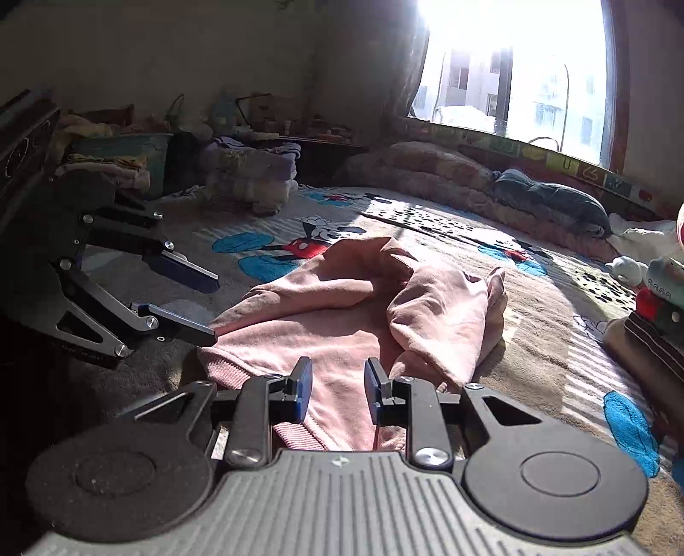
<question>Please report the distance between the lens and pixel column 441, row 181.
(1) 56 cm
(2) 135 cm
(3) 36 cm
(4) 87 cm</question>
<answer>2</answer>
<question>What's the camera's distance to pixel column 237, row 193?
(1) 225 cm
(2) 124 cm
(3) 69 cm</question>
<answer>3</answer>
<question>Where along the depth axis is pixel column 505, row 175, counting from the camera?
(1) 119 cm
(2) 80 cm</question>
<answer>1</answer>
<question>Farther one, pixel column 495, row 276 or pixel column 148, row 56?
(1) pixel column 495, row 276
(2) pixel column 148, row 56</question>
<answer>2</answer>
